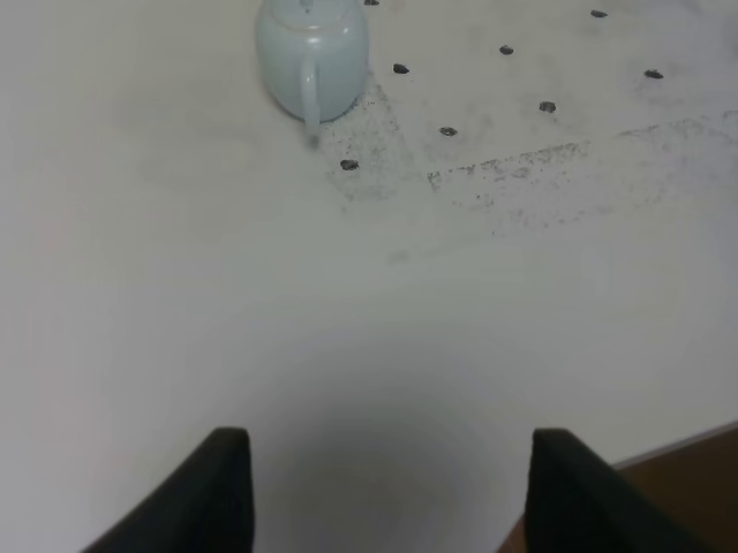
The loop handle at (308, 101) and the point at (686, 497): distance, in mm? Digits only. 290
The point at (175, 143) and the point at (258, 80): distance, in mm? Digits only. 76
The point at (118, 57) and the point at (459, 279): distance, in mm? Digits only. 296
